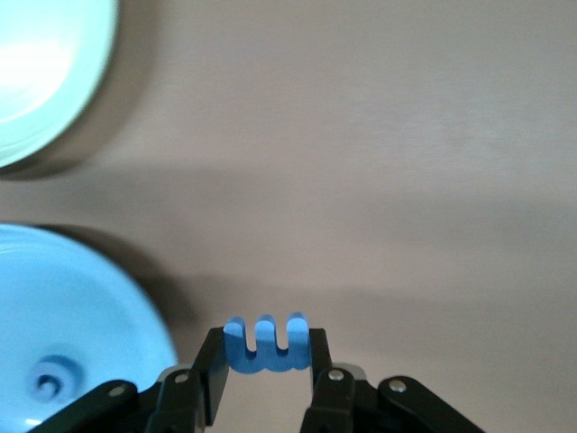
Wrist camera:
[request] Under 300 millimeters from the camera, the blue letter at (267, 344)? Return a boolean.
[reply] true
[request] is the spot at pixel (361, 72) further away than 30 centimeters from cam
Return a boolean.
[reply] false
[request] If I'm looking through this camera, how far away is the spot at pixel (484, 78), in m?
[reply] 0.217 meters
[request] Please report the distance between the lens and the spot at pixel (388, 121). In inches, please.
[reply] 8.7 inches
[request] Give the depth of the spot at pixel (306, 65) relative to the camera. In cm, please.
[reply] 21.4 centimeters
